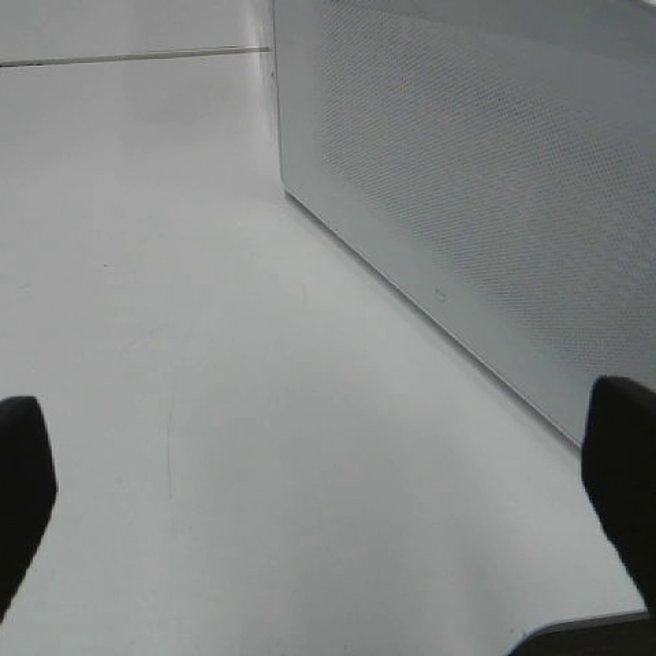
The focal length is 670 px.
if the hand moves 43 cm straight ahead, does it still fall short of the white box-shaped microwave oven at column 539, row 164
Nope.
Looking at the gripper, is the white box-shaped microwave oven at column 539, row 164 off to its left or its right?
Right.
